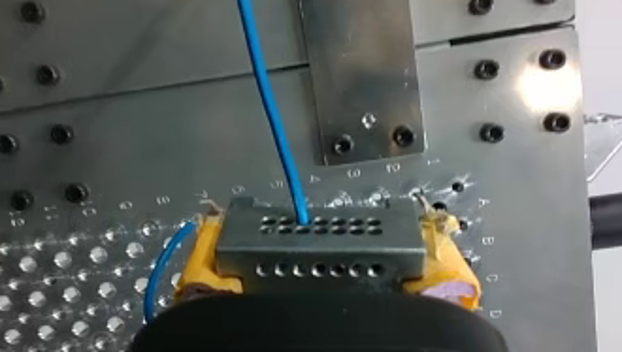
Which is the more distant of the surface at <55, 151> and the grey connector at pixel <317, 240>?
The surface at <55, 151>
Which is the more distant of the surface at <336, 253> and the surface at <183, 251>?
The surface at <183, 251>
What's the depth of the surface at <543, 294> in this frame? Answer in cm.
Around 28.8 centimetres
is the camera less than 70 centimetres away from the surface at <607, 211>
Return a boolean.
True
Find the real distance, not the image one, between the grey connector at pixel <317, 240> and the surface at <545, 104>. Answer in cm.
Around 19.6 centimetres
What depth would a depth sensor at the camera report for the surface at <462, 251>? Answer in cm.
Around 28.8 centimetres
